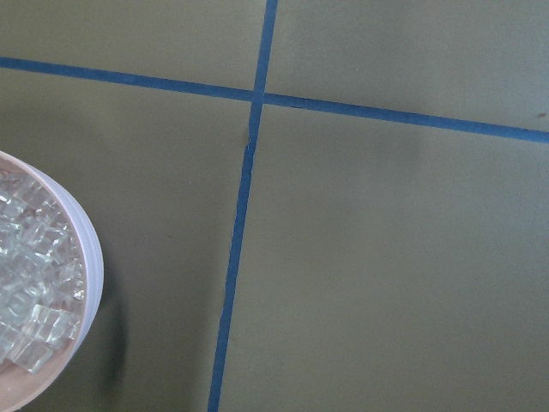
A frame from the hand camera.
### Any idea how far the surface at (154, 149) is from the surface at (348, 219) (inches)? No need to be exact. Leave out the unit.
8

### If I'm looking through this camera, how far away is the surface at (21, 299) (inches)? No need to be exact. Leave out the unit.
12

### Looking at this photo, what's the depth of the surface at (153, 275) (inches)? No need to be exact. Leave out the unit.
15

### How far does the camera sit from the surface at (154, 149) (inches)? No need to be exact. Leave out the unit.
15

### Say the depth of the surface at (200, 135). [inches] No need to be exact. Leave out the unit.
14

